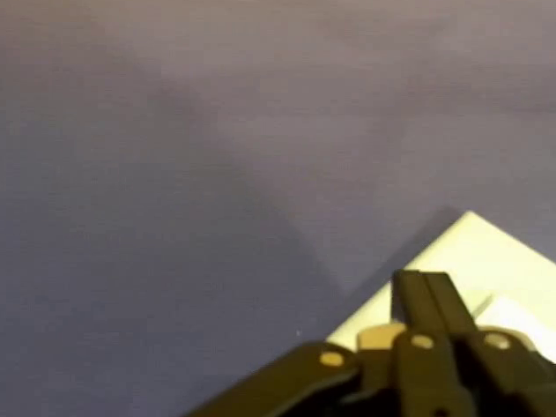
closest to lens, point column 455, row 7 or point column 526, row 139:
point column 526, row 139
point column 215, row 271 distance from lens (inches):
9.0
point column 144, row 154 vs point column 162, row 347 closest:
point column 162, row 347
point column 299, row 231 or point column 21, row 110 in front:
point column 299, row 231
